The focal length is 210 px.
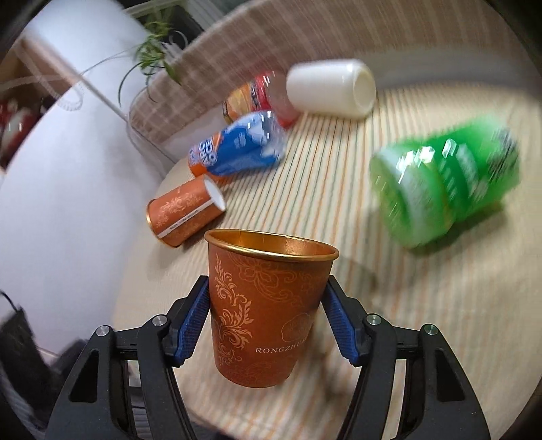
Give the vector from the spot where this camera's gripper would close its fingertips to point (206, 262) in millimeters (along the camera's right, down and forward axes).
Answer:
(-69, 6, 95)

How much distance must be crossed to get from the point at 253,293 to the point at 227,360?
1.91 inches

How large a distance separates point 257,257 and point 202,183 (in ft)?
0.557

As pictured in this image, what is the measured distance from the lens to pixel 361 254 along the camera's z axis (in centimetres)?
13.9

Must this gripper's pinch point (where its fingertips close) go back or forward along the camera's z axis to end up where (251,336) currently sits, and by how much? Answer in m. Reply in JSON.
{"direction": "back", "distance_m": 0.046}

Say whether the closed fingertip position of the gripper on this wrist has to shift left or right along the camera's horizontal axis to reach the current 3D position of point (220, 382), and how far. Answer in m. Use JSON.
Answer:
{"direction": "left", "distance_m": 0.042}

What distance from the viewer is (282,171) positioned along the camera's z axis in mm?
233

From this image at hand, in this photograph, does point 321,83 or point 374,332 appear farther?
point 321,83

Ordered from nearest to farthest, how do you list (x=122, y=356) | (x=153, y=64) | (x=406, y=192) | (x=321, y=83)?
1. (x=122, y=356)
2. (x=406, y=192)
3. (x=321, y=83)
4. (x=153, y=64)

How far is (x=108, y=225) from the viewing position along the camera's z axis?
38.3 cm

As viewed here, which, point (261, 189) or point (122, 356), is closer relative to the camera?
point (122, 356)

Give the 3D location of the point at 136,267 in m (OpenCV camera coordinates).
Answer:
(-0.239, 0.079, 0.323)

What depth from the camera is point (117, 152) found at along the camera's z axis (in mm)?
395

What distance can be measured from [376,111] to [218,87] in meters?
0.259

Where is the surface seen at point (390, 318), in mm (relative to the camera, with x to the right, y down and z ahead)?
(79, 60, 106)

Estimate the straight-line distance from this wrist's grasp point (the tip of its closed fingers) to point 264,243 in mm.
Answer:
25

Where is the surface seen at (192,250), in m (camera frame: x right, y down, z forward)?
(-0.093, 0.032, 0.249)

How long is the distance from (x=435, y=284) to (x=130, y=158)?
60.0 centimetres

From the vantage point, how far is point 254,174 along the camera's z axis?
0.259m

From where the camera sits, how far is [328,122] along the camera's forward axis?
0.236m

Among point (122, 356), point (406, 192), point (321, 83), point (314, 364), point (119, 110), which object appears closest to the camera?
point (122, 356)

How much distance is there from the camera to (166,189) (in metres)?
0.417

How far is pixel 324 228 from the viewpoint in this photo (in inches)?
6.60

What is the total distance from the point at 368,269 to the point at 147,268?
31.7cm

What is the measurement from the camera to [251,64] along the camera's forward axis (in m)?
0.248

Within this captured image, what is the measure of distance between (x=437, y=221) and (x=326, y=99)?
0.184 metres

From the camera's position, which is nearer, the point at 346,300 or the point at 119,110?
the point at 346,300
